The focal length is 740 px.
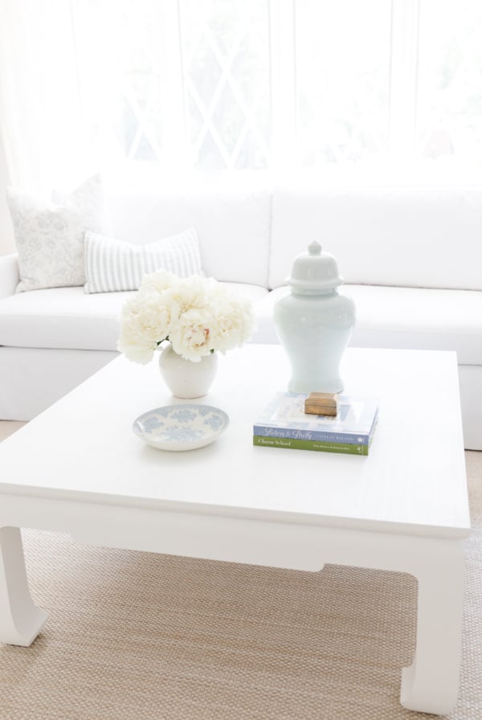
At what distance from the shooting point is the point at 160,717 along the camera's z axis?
4.23 feet

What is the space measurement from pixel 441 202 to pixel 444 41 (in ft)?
2.91

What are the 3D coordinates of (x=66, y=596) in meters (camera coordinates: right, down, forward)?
(-0.39, 0.53, 1.65)

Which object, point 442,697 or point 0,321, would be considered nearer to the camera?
point 442,697

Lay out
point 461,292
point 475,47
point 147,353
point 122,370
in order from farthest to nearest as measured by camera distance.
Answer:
point 475,47 > point 461,292 > point 122,370 > point 147,353

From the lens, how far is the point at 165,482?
1305 mm

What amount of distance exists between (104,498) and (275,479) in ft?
0.98

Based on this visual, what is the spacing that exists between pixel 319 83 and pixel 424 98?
1.55ft

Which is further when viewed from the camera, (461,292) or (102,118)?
(102,118)

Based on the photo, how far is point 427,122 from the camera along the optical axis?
3225 mm

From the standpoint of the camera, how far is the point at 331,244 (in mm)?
2773

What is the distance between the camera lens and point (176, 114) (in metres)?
3.51

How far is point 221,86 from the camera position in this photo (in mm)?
3412

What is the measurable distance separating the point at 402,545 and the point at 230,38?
9.25ft

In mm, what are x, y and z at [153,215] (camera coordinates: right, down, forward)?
(-355, -583, 2971)

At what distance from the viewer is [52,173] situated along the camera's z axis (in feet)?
12.0

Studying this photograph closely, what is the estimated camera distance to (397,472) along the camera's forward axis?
4.30 feet

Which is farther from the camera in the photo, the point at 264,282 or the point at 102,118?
the point at 102,118

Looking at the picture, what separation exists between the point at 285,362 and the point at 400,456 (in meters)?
0.60

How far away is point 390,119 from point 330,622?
240 cm

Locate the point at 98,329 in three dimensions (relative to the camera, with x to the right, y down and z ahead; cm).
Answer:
(-49, -11, 253)

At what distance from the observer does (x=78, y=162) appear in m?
3.67

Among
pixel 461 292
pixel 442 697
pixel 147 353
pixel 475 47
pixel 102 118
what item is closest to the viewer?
pixel 442 697
